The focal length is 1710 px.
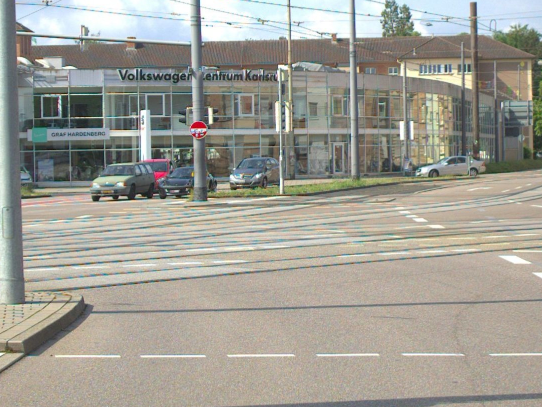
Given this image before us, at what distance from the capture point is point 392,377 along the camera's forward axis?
12417mm

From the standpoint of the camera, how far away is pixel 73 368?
12.9m

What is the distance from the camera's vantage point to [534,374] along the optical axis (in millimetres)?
12877

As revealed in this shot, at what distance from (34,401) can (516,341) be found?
222 inches

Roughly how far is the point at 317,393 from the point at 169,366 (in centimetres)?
188

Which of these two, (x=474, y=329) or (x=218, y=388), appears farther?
(x=474, y=329)

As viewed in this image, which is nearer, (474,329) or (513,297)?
(474,329)

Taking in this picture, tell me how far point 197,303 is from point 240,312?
95cm

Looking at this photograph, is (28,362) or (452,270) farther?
(452,270)

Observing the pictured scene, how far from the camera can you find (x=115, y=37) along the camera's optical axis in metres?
58.9

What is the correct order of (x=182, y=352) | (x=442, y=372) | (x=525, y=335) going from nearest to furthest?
1. (x=442, y=372)
2. (x=182, y=352)
3. (x=525, y=335)

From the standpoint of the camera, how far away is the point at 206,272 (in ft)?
75.1

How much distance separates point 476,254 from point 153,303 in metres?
8.92

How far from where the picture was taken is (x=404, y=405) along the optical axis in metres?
11.1

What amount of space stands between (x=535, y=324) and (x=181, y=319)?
11.3 feet

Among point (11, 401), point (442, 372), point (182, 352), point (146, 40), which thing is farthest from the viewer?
point (146, 40)

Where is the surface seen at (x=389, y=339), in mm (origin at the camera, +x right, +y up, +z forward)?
(1052, -1193, 15279)

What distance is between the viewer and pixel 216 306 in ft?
59.7

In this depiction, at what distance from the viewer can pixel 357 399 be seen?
1127 cm

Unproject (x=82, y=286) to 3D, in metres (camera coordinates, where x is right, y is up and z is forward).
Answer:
(-2.27, -1.00, 20.63)

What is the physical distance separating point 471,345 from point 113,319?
12.4ft

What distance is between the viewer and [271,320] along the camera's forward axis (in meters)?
16.8

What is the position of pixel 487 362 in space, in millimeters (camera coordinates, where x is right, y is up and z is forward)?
(1705, -1243, 13543)
